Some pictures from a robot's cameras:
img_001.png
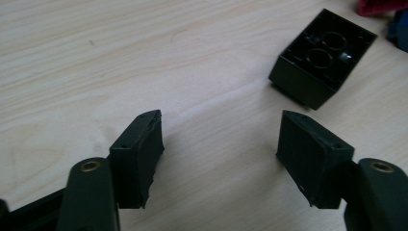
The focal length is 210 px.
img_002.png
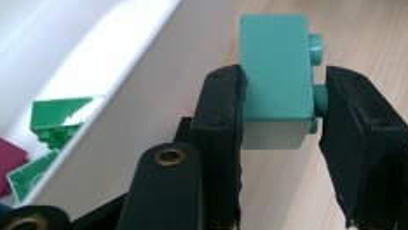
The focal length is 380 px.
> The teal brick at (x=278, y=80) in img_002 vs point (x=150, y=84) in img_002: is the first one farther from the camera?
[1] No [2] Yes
1
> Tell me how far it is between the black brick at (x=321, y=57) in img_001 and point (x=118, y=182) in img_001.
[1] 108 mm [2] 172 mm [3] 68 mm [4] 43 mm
1
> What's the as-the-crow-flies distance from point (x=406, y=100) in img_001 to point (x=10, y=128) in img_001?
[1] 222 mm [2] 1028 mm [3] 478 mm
1
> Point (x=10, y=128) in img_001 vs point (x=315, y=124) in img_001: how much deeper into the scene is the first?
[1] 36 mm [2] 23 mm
1
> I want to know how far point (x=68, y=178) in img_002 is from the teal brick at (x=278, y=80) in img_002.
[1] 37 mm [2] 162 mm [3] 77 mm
3
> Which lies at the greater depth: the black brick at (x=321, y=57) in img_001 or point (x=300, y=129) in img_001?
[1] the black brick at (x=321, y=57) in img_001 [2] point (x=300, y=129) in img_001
1
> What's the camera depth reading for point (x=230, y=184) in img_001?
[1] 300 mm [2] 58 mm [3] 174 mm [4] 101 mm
4
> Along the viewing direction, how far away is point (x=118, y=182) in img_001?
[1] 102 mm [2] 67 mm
2
